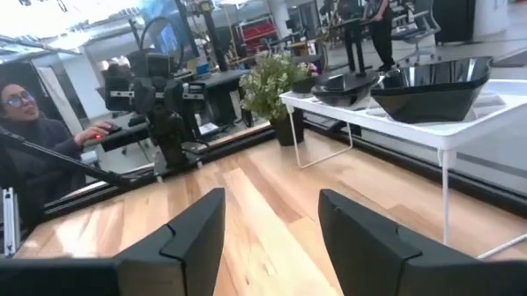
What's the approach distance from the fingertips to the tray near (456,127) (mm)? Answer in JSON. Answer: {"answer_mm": 130}
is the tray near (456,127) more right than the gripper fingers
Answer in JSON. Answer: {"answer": true}
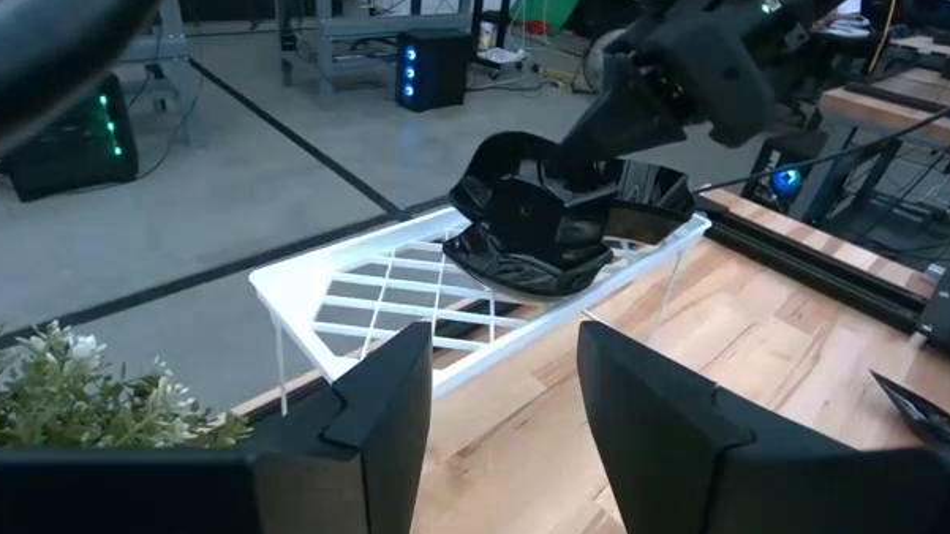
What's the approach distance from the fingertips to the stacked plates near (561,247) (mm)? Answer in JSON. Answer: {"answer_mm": 227}
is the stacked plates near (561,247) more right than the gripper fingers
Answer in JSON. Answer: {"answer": true}
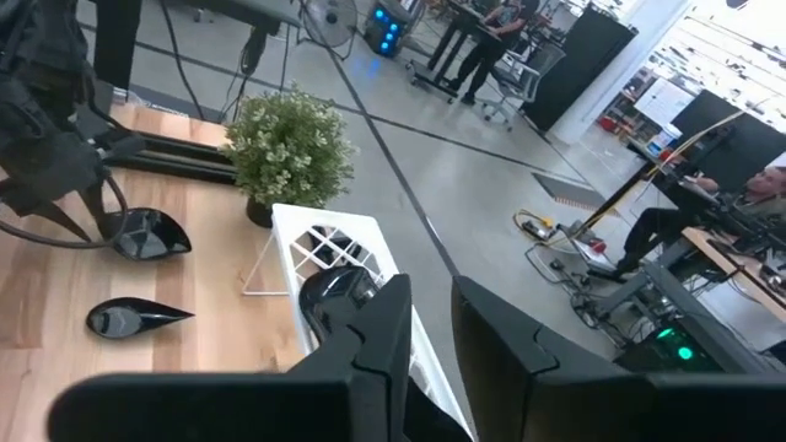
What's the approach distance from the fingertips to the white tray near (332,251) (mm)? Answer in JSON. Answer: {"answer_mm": 318}
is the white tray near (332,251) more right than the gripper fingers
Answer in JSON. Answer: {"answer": false}
